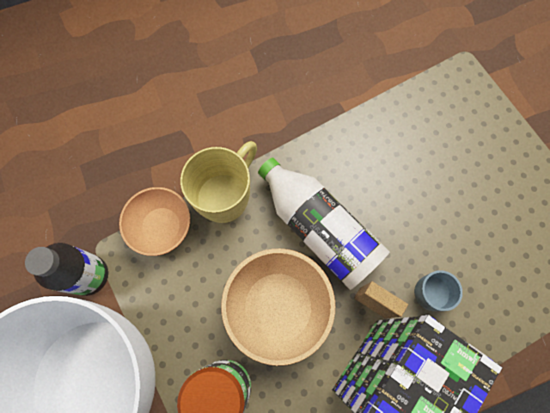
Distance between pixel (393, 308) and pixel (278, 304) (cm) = 15 cm
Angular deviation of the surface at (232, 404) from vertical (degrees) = 90°
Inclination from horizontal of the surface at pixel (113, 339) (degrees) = 0°
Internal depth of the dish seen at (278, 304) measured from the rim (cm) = 5 cm
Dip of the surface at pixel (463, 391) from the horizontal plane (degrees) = 0°
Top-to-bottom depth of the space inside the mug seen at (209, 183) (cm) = 8 cm
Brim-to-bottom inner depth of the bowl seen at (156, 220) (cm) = 3 cm
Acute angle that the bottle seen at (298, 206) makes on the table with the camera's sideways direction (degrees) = 47°
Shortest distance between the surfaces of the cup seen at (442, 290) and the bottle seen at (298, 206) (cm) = 5 cm
